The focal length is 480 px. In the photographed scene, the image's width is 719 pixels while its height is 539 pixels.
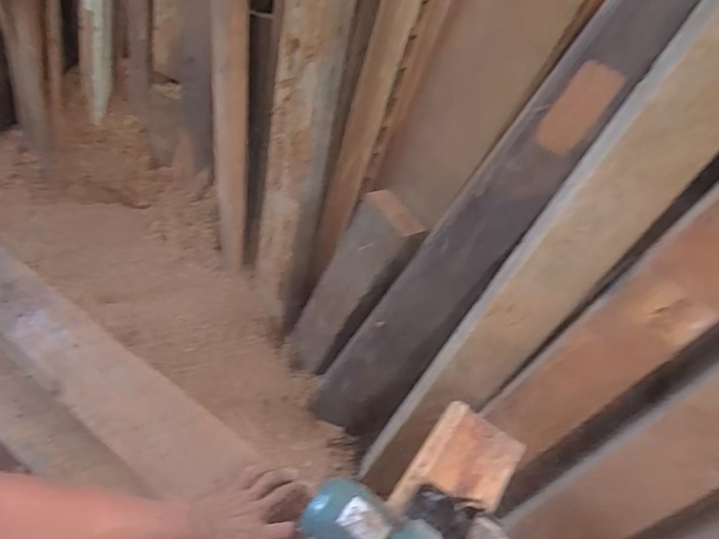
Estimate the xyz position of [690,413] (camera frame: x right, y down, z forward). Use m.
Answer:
(0.448, 0.195, 0.652)

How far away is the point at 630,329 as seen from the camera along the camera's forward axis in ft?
2.24

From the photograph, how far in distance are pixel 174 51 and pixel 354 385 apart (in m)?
0.93

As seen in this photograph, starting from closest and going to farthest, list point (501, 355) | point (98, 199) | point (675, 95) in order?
1. point (675, 95)
2. point (501, 355)
3. point (98, 199)

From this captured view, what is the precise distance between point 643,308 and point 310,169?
2.246 feet

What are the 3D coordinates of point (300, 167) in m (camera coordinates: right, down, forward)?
(-0.131, -0.223, 1.050)

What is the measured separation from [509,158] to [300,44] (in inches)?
18.29

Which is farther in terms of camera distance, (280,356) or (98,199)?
(98,199)

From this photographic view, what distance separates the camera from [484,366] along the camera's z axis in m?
0.88

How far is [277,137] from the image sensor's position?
104.9 centimetres

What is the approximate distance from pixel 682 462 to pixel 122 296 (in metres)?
1.29

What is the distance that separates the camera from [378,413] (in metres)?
1.15

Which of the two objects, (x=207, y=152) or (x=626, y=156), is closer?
(x=626, y=156)

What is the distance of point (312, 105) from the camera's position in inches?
39.04

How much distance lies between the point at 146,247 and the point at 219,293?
29.7cm

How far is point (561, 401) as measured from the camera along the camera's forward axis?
2.503ft

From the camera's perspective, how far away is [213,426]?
2.219ft

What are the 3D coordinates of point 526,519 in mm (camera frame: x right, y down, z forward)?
(298, 447, 850)

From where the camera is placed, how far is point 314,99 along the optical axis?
3.363 feet

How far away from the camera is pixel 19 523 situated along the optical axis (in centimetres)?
38.3

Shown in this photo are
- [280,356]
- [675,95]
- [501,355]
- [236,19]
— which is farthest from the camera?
[280,356]

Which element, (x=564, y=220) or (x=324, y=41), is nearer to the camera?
(x=564, y=220)

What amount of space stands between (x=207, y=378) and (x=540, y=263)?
0.84 metres
